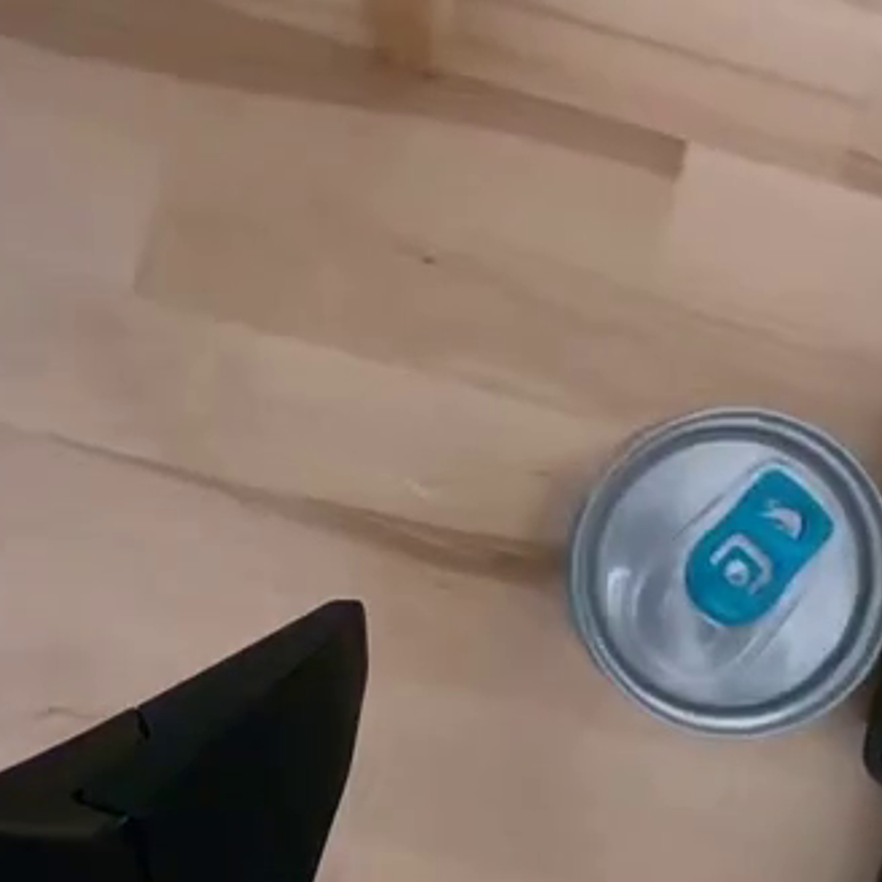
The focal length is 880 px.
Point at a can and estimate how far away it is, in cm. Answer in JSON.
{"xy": [735, 541], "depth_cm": 24.3}
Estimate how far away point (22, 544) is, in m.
0.26
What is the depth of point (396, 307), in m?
0.27
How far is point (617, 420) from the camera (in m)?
0.27
